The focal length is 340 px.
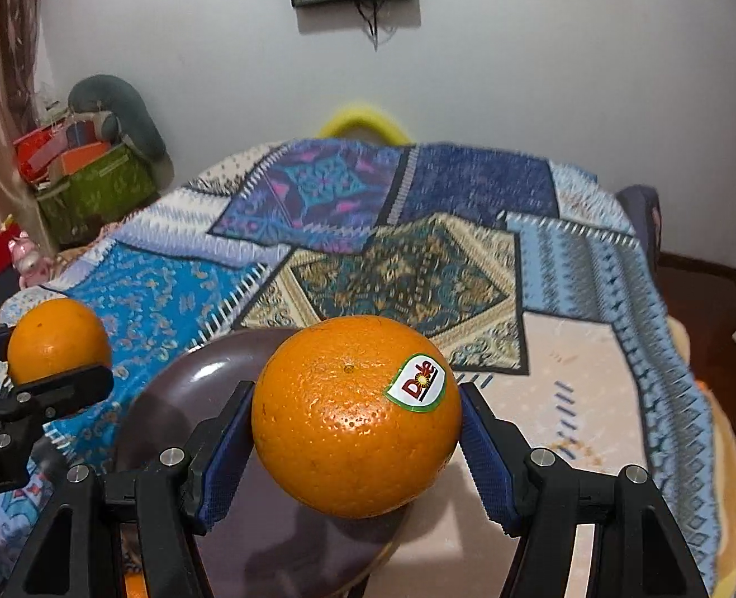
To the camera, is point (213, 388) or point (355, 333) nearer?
point (355, 333)

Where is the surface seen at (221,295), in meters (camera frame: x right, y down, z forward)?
(-0.135, -0.004, 0.300)

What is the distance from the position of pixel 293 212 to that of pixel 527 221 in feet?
0.914

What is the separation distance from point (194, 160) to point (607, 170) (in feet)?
5.630

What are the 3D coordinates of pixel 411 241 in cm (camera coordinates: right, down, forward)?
(4.2, -5.6, 33.2)

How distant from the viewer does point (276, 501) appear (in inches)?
6.55

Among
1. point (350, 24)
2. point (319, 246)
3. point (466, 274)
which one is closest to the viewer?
point (466, 274)

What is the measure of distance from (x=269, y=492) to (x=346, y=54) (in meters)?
1.238

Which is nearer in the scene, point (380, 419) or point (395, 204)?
point (380, 419)

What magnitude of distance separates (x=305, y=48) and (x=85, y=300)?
1118 millimetres

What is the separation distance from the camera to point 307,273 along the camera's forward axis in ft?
1.120

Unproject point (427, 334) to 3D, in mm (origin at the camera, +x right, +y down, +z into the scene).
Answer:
(47, 28, 269)

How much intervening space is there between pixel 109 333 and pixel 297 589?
28.2 cm

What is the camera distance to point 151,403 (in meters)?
0.204

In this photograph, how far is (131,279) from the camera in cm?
32.5

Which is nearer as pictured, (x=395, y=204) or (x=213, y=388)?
(x=213, y=388)

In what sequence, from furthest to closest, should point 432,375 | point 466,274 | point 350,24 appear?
point 350,24, point 466,274, point 432,375

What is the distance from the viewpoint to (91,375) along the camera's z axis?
11.3 centimetres

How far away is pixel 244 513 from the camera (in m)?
0.159

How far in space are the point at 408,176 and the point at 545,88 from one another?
0.903 meters

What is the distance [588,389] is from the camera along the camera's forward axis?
0.672 ft

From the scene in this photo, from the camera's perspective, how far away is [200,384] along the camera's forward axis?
0.222 m

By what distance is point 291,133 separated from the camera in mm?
1197
